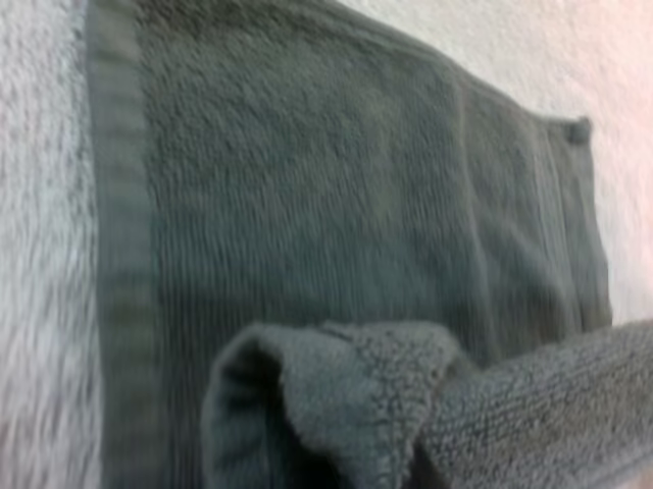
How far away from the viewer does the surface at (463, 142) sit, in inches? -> 9.9 in
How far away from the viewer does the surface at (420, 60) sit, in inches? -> 9.4 in
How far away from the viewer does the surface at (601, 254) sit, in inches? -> 13.8 in
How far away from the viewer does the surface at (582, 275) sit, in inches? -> 12.7 in
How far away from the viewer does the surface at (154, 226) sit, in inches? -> 5.7 in
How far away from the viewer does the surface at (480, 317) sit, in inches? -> 6.4 in
